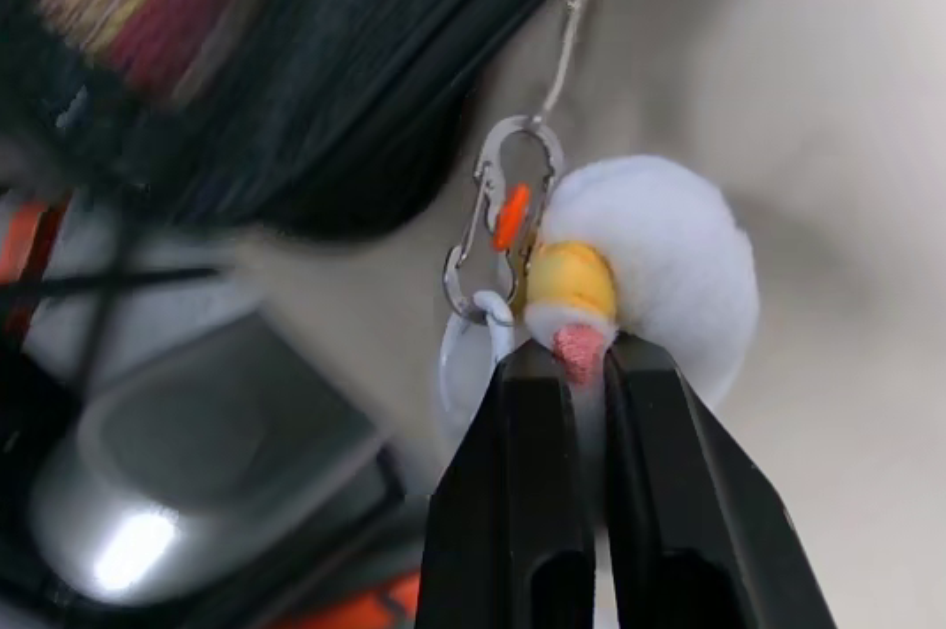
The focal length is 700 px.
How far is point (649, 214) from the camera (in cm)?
9.3
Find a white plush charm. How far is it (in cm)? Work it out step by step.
Position in the image: (642, 253)
Edges: (532, 261), (756, 290)
Size in pixels = sqrt((756 - 532)^2 + (290 - 261)^2) = 226 px
Physical size ≈ 3.1 cm
Depth = focal length * physical size / size in pixels = 700 * 3.1 / 226 = 9.6 cm
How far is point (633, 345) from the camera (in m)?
0.08
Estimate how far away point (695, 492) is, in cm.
6.5
